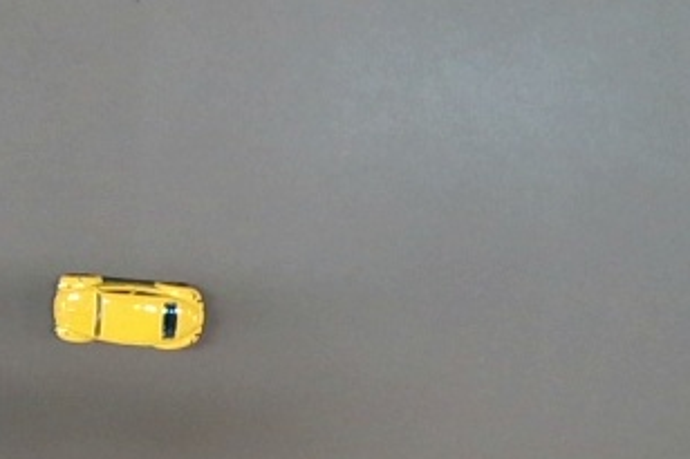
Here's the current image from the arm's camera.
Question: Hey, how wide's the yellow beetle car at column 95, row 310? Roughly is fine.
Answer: 4 cm.

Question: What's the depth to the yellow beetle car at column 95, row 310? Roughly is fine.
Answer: 59 cm.

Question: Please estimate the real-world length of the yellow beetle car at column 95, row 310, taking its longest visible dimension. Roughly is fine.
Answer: 10 cm.

